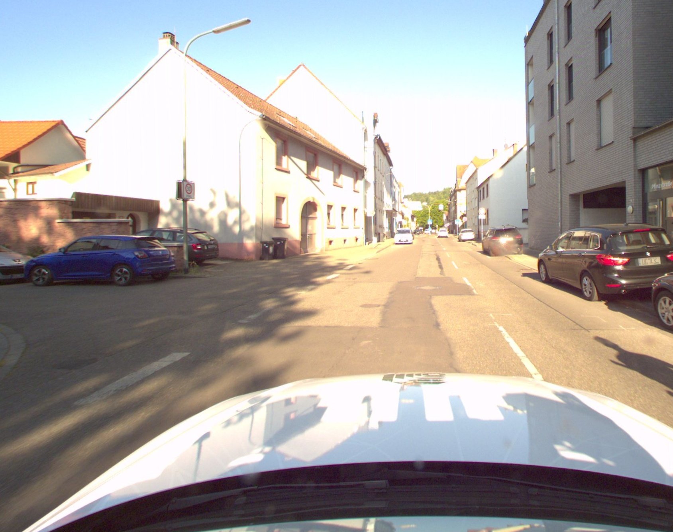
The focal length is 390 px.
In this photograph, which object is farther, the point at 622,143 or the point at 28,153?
the point at 28,153

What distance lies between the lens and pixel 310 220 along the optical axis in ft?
82.0

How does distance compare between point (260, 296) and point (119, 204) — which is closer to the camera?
point (260, 296)

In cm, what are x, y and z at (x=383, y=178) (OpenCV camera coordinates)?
(633, -1133, 4958)

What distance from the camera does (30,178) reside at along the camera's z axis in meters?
22.2

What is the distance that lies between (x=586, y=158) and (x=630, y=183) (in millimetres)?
3895

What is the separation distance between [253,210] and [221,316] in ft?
39.7

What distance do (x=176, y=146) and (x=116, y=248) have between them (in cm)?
921

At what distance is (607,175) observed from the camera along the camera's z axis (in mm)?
12845

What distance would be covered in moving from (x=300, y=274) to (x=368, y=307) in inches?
256

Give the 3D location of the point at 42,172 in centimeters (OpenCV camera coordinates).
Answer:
(-1367, -455, 2102)

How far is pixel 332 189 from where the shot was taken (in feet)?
89.6

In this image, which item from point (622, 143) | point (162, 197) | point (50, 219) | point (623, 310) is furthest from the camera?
point (162, 197)

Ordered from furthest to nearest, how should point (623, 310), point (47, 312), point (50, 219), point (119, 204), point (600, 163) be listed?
point (119, 204)
point (50, 219)
point (600, 163)
point (47, 312)
point (623, 310)

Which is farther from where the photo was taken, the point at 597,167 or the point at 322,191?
the point at 322,191

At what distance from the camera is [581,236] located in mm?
8122

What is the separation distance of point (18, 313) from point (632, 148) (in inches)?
651

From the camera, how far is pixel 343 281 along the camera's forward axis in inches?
468

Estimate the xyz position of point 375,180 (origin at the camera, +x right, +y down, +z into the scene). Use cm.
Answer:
(390, -826, 3743)

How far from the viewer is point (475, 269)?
14.3 m

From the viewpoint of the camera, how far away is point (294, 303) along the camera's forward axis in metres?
8.68

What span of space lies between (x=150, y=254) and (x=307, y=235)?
12.5 meters

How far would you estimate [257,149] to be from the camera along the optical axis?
1884 centimetres
